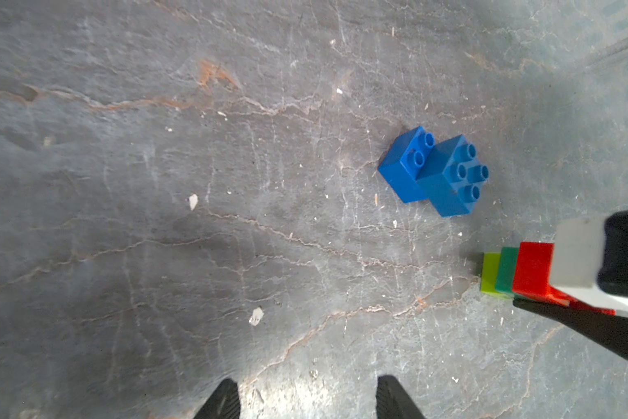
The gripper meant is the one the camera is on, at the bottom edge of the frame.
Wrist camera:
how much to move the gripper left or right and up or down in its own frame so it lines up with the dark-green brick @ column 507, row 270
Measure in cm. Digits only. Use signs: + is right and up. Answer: [15.0, -2.2]
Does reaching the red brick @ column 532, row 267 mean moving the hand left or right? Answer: right
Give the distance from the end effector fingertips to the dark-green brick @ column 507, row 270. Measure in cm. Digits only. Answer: 18.6
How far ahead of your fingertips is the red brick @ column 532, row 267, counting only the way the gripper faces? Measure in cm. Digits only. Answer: 8.8
